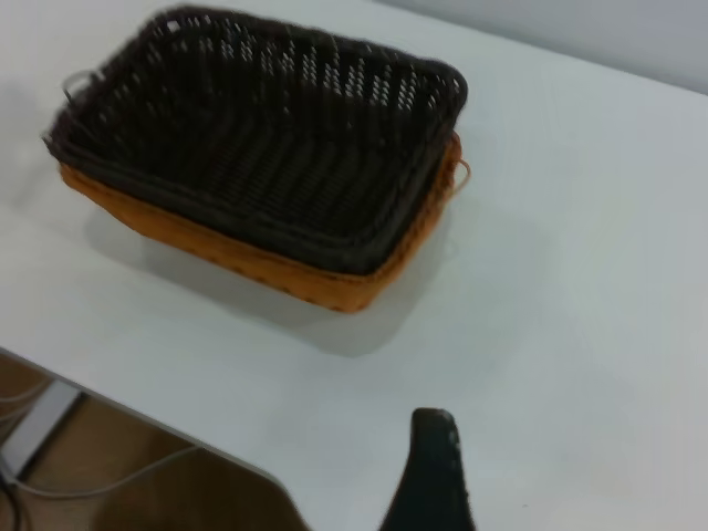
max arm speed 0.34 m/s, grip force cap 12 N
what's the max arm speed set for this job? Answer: The max arm speed is 0.34 m/s.
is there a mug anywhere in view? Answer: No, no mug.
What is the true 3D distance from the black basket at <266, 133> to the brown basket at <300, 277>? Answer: 202 millimetres.
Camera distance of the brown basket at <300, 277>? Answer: 517 millimetres.
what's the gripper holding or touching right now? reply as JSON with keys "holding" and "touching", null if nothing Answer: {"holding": null, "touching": null}
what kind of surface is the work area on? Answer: It's a smooth white tabletop.
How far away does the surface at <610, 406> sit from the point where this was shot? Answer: 519 millimetres.
